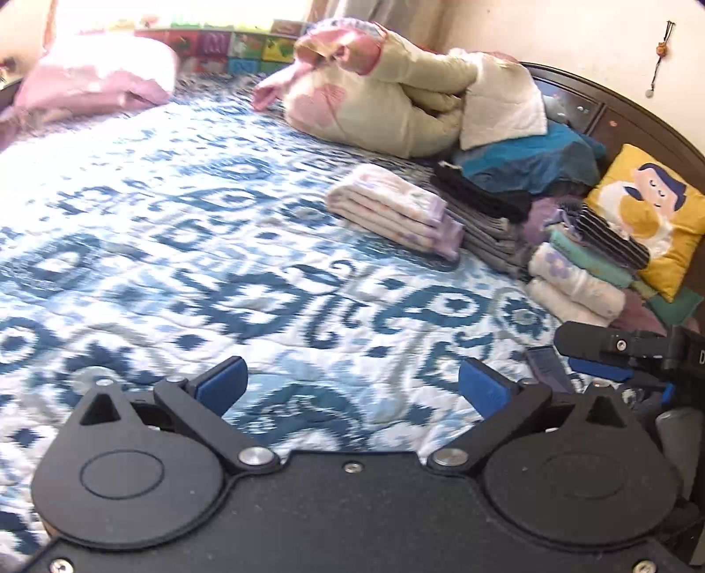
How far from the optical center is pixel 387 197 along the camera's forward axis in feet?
1.845

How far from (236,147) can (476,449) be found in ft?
2.768

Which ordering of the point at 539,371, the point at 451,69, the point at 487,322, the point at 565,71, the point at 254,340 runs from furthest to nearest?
1. the point at 565,71
2. the point at 451,69
3. the point at 487,322
4. the point at 539,371
5. the point at 254,340

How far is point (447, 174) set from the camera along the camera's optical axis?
63.9 cm

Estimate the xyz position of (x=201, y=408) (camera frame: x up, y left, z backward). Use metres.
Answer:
(-0.033, 0.040, -0.075)

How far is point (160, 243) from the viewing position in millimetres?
405

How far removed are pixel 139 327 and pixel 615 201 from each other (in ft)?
3.370

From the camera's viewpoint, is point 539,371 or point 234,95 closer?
point 539,371

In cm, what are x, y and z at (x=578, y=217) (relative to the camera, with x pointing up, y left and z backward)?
(12.1, -40.5, -48.4)

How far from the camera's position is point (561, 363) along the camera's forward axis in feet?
1.442

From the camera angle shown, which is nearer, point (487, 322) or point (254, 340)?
point (254, 340)

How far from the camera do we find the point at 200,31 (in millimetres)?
1114

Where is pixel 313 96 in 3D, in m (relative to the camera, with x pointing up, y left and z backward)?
(0.567, 0.122, -0.874)

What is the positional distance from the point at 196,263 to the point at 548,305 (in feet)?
1.953

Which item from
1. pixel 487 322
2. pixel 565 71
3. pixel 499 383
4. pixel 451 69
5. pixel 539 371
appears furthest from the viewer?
pixel 565 71

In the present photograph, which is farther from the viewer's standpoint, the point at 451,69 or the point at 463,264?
the point at 451,69

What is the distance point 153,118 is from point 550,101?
1260 millimetres

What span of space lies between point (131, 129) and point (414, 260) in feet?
2.871

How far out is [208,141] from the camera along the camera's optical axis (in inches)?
29.03

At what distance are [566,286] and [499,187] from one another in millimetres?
429

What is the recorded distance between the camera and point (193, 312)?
1.118ft

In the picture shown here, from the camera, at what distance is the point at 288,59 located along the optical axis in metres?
1.409

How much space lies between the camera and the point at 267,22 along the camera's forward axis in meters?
1.203
